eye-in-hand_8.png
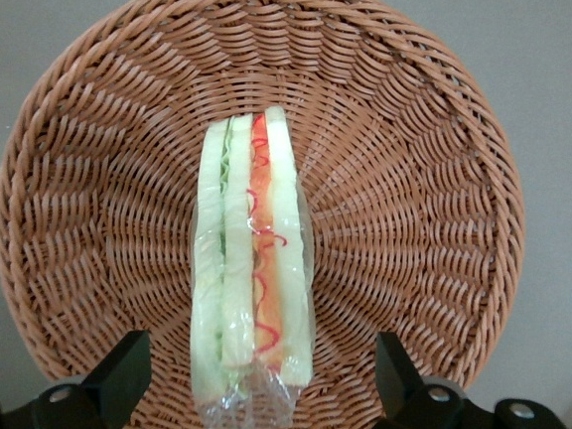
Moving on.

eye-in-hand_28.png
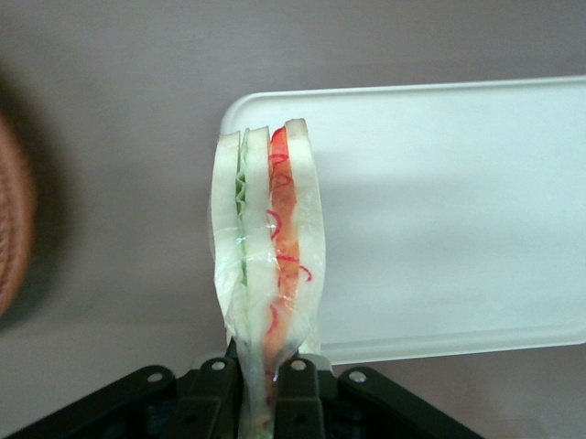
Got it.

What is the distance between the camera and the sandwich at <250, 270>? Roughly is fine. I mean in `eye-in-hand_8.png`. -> 0.16m
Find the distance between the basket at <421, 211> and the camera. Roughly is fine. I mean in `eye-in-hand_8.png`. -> 0.25m
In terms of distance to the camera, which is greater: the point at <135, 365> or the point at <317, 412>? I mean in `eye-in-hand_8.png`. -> the point at <317, 412>
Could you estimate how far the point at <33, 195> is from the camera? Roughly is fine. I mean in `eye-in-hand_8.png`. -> 0.22m
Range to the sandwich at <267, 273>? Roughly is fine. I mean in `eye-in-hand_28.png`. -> 0.15m
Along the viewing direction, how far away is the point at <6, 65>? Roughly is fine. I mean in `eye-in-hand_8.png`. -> 0.25m
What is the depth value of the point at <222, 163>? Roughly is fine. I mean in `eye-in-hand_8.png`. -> 0.20m
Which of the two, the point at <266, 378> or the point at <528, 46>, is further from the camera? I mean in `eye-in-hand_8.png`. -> the point at <528, 46>
